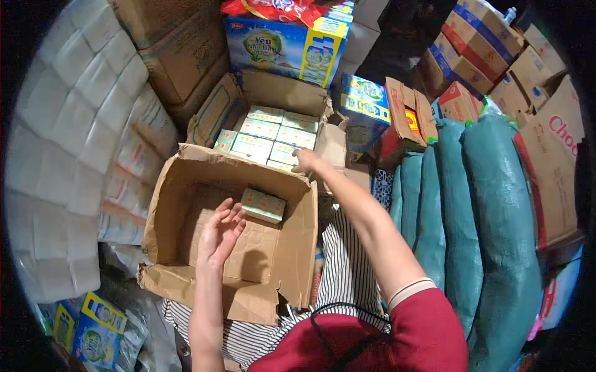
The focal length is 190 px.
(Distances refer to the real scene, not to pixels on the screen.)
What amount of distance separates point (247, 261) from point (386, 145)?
886mm

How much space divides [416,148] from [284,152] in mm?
636

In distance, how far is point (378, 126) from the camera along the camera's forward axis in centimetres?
69.0

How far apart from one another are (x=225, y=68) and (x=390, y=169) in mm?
991

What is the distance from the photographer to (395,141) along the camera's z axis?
0.939m

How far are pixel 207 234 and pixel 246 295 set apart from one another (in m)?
0.193

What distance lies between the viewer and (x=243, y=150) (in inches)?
25.15

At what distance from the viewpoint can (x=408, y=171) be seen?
32.75 inches

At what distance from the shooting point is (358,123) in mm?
716

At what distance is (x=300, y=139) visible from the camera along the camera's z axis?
26.93 inches

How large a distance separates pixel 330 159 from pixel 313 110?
0.812 feet

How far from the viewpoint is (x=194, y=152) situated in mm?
386

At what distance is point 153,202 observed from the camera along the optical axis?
0.354 m

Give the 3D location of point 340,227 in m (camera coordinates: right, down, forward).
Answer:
(0.104, 0.101, 0.456)

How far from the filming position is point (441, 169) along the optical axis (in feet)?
1.955

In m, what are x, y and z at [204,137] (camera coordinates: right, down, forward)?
(-0.316, -0.167, 0.575)

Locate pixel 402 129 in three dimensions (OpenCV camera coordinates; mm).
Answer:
(499, -275, 787)

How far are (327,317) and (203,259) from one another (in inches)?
12.04
